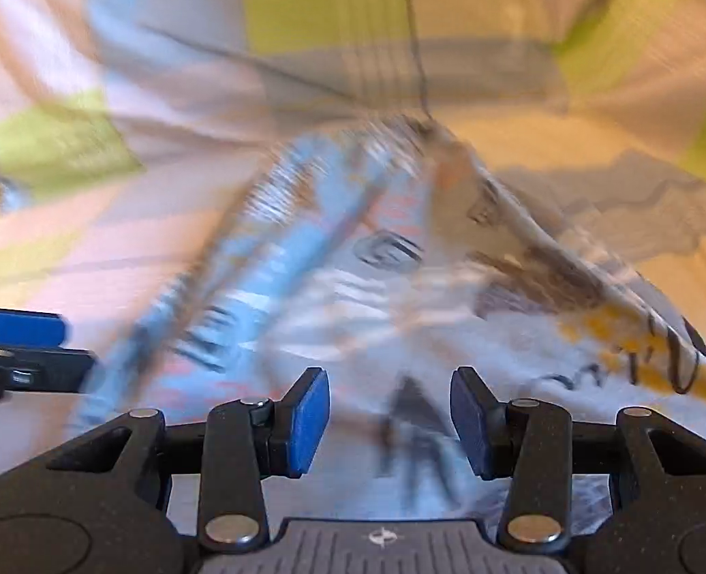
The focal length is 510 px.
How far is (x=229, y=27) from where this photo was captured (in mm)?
475

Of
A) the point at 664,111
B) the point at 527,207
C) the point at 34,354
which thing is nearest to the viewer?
the point at 34,354

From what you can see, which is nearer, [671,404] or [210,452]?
[210,452]

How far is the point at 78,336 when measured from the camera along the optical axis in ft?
0.89

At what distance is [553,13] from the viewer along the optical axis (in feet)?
1.63

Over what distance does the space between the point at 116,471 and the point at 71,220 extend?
449mm

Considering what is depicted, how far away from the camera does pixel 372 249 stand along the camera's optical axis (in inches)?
10.83

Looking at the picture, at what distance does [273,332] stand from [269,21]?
0.39 meters

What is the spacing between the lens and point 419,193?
1.049 feet

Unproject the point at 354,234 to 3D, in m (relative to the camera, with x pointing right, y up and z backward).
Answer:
(0.000, 0.030, -0.286)

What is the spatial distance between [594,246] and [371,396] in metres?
0.15

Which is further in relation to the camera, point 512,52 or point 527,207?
point 512,52

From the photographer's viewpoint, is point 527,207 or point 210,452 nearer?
point 210,452

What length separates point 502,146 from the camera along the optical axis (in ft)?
1.39

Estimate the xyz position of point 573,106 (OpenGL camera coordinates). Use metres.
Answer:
(0.230, 0.189, -0.476)

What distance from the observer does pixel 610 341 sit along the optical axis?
18.5cm

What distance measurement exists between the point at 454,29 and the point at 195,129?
306 millimetres

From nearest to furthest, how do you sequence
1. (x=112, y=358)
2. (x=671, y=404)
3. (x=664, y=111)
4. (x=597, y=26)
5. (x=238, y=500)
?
(x=238, y=500) < (x=671, y=404) < (x=112, y=358) < (x=664, y=111) < (x=597, y=26)

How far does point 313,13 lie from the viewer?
48.5cm

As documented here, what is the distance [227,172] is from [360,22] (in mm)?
217

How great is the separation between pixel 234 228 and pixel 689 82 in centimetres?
36.7

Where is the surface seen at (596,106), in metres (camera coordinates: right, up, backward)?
(0.240, 0.179, -0.440)

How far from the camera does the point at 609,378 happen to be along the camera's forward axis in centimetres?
17.4
